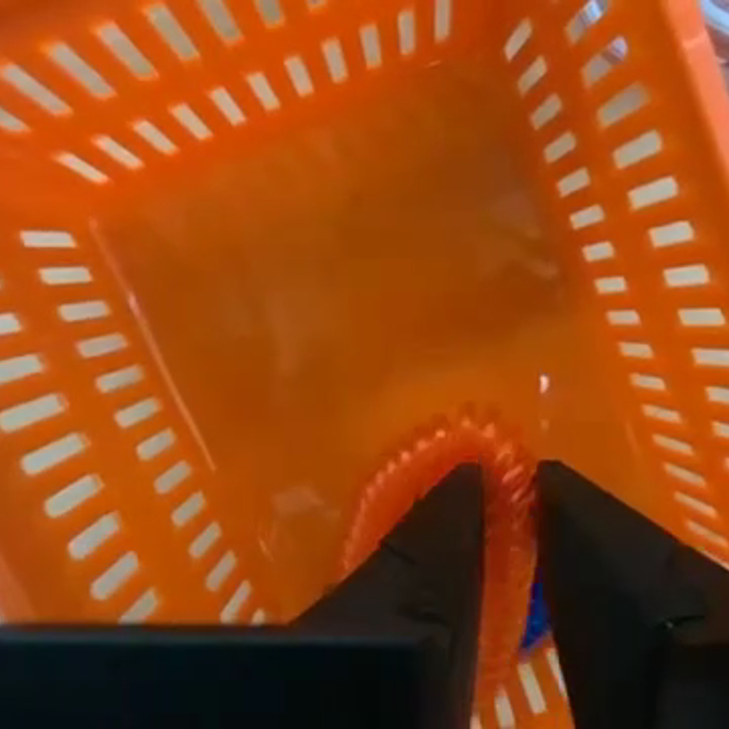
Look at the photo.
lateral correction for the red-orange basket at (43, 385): left
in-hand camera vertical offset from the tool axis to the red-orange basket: 2 cm up
